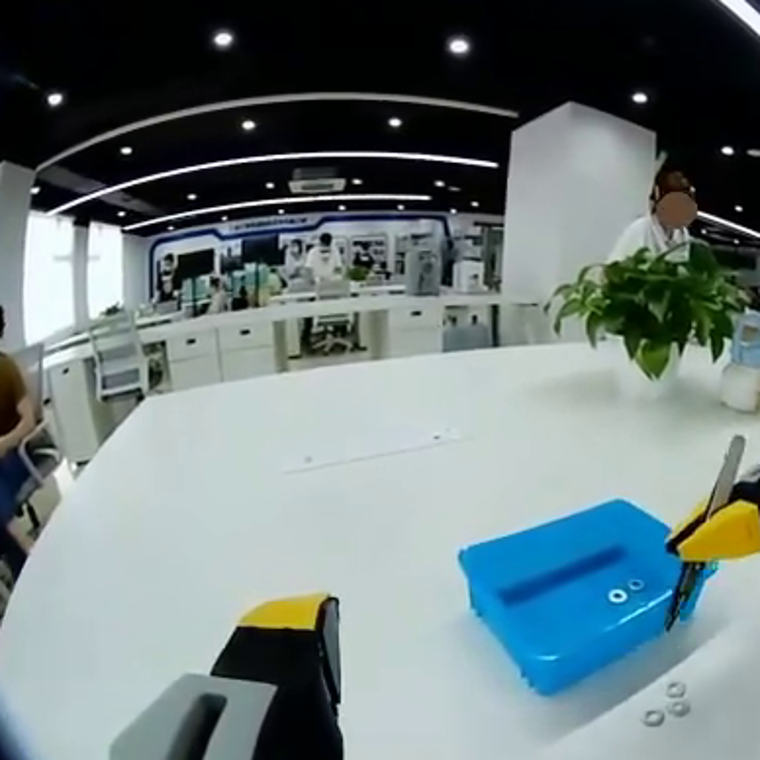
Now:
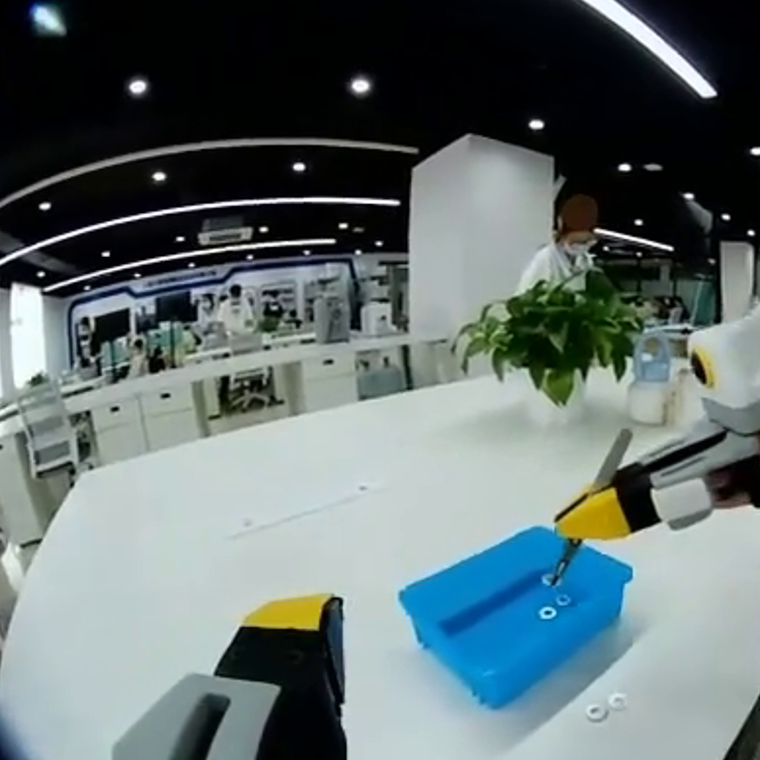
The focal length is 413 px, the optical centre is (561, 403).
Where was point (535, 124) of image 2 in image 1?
[639, 98]
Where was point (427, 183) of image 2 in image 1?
[527, 147]
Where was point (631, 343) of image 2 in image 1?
[731, 324]
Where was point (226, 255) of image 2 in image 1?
[317, 204]
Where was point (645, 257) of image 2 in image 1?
[742, 245]
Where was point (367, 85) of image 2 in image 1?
[466, 46]
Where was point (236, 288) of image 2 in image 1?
[326, 237]
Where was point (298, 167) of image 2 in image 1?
[394, 123]
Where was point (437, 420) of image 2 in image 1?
[522, 379]
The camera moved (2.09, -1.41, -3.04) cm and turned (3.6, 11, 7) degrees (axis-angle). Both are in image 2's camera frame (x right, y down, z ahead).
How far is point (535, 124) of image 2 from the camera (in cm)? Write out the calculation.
Match in image 1: (639, 98)
Lens distortion: too large to triangulate
Estimated depth ≈ 290.6 cm
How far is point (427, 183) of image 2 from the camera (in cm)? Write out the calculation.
Match in image 1: (527, 147)
Lens distortion: too large to triangulate
Estimated depth ≈ 316.5 cm
